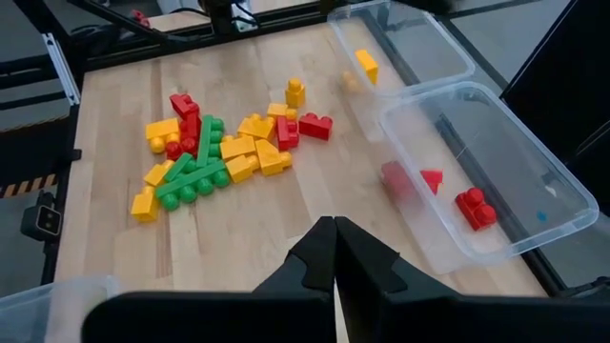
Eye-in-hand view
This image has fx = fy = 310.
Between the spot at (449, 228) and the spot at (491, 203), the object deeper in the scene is the spot at (491, 203).
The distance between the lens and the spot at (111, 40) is 773 millimeters.
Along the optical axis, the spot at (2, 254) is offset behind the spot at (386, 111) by 902 millimeters.
